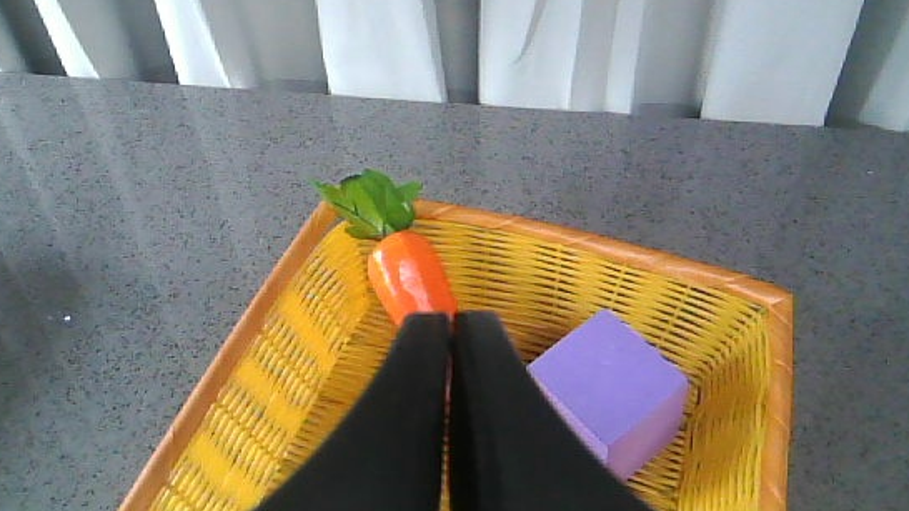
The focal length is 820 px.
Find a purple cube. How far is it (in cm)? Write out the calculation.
Position in the image: (608, 382)
Edge pixels: (570, 333), (665, 446)
Size in the image = √((665 - 570)² + (446 - 333)²) = 148 px
True size ≈ 8.1 cm
Depth = focal length × true size / size in the image = 820 × 8.1 / 148 = 44.9 cm
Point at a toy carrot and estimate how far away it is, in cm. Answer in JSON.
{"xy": [405, 267], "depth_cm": 48.0}
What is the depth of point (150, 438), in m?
0.491
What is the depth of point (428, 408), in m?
0.085
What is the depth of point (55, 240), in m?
0.601
